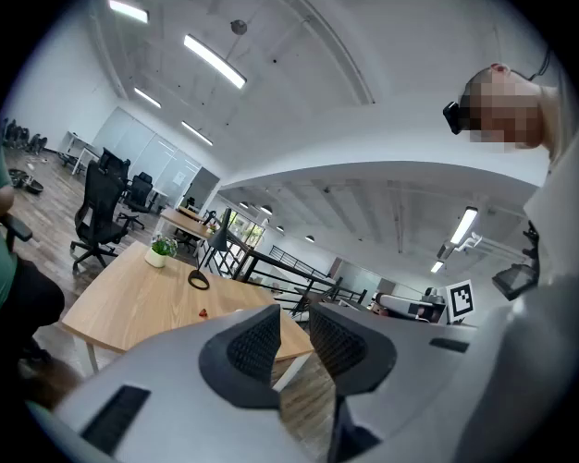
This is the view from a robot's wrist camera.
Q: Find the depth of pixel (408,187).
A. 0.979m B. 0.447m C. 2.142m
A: C
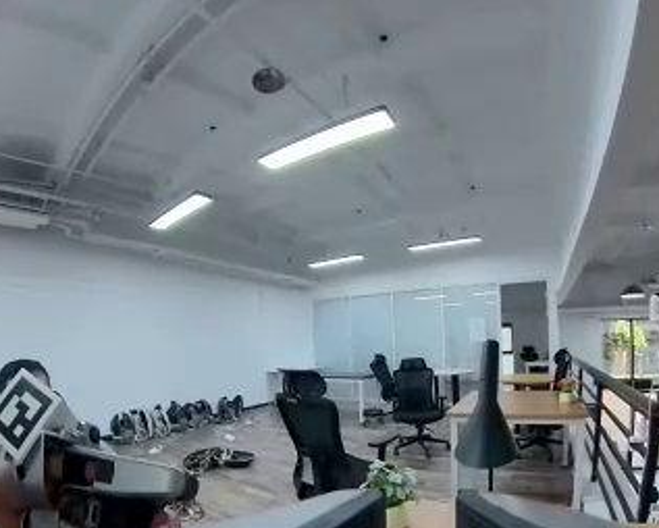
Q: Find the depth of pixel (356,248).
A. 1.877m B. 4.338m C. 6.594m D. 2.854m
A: C
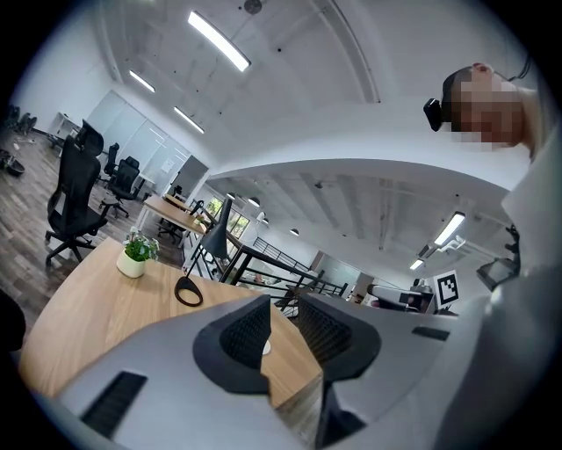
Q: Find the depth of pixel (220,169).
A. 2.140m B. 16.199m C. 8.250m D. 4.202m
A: D
